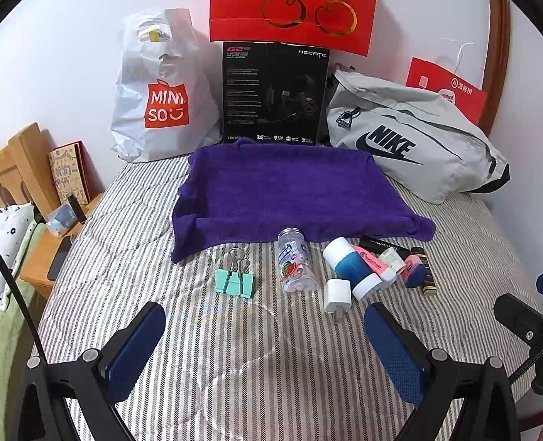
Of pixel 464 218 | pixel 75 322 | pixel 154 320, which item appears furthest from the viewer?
pixel 464 218

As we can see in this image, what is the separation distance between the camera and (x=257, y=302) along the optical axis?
24.7cm

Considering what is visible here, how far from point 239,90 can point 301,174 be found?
8.59 inches

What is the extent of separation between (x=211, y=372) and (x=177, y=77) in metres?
0.419

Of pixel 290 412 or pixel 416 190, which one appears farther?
pixel 416 190

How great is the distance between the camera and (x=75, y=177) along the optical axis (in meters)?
0.565

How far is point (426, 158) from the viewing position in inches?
14.47

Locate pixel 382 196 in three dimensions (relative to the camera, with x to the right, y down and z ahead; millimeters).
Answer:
(193, -43, 380)

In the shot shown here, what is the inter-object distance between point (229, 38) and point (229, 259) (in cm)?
40.4

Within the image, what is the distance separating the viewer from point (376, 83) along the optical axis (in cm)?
38.4

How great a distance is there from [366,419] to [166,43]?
0.541m

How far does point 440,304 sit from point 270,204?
288 millimetres

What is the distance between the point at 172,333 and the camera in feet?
0.686

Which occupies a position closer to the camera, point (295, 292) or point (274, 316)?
point (274, 316)

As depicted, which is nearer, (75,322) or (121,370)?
(121,370)

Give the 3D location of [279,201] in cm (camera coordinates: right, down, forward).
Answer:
(1.3, -2.9, 36.5)

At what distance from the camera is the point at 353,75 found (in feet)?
1.329

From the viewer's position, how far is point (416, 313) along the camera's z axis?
0.235 m

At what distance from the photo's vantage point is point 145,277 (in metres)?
0.257

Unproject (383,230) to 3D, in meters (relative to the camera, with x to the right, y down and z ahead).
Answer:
(0.160, 0.012, 0.312)

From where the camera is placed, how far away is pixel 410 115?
15.24 inches

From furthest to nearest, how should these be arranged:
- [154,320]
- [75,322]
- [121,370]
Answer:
[75,322]
[154,320]
[121,370]

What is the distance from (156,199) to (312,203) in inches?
10.20
